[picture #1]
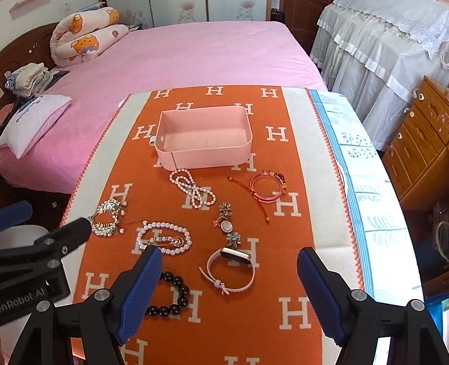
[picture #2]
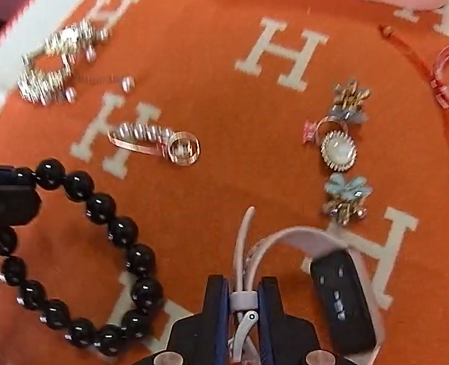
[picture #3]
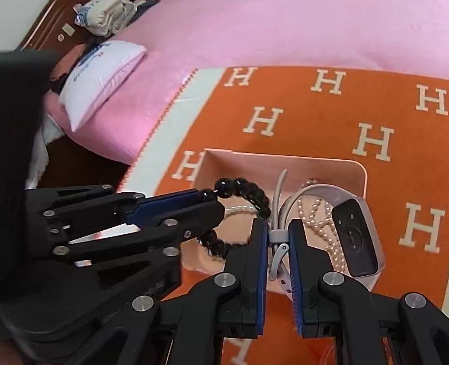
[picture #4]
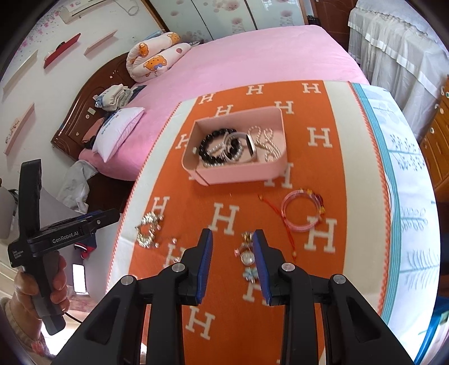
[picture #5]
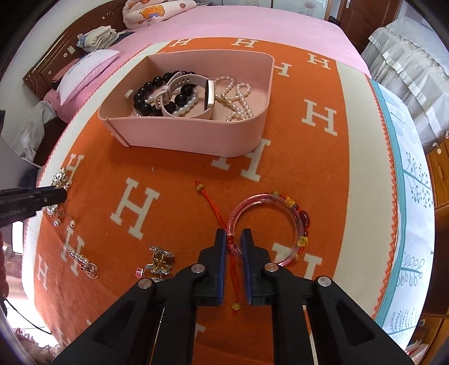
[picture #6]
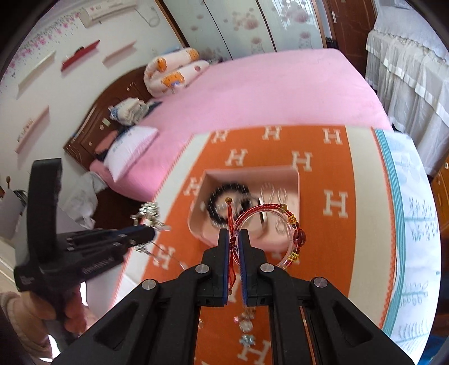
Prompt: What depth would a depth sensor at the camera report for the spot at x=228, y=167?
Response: 391 millimetres

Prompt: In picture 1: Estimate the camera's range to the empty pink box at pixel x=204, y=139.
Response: 455 millimetres

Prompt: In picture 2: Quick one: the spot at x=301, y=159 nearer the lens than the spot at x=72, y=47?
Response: yes

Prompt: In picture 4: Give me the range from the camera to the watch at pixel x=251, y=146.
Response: 285 millimetres

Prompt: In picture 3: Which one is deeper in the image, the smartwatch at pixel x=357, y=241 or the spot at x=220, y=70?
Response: the spot at x=220, y=70

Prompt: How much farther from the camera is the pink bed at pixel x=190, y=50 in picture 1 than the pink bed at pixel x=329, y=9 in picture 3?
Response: 543 millimetres

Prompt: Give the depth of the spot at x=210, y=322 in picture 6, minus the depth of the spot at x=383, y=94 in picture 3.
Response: -69 millimetres

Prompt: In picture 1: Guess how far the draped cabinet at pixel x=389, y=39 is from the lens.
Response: 848 millimetres

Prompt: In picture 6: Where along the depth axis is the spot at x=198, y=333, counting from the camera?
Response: 211 millimetres

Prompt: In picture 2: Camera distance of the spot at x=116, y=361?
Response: 160 millimetres

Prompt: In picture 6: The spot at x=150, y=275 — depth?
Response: 304 millimetres

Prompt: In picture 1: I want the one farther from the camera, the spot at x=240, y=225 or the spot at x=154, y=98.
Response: the spot at x=154, y=98

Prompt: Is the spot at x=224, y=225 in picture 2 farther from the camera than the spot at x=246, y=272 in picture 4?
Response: no

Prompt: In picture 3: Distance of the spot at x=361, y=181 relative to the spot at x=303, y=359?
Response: 182 millimetres

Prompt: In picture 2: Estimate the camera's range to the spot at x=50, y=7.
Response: 291 millimetres

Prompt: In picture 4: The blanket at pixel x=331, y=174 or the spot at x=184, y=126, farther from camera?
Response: the spot at x=184, y=126

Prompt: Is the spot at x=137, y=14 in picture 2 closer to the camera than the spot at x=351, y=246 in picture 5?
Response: no

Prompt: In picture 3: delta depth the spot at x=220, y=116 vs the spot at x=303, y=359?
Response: 189 millimetres

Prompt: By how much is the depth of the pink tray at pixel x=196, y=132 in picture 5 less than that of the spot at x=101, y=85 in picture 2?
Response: 105 millimetres

